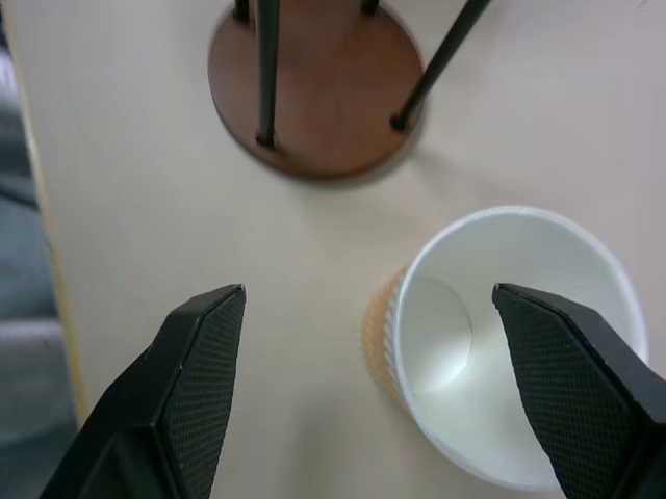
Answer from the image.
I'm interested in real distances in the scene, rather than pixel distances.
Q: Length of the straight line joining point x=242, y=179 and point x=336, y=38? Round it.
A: Straight line: 3 inches.
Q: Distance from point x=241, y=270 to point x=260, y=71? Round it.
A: The distance is about 3 inches.
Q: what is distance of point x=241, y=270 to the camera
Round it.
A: 7 inches or so.
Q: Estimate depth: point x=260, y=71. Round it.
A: Depth: 6 inches.
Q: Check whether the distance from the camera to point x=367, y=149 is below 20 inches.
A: yes
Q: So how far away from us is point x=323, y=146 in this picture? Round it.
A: 8 inches, roughly.
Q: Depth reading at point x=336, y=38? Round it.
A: It's 8 inches away.
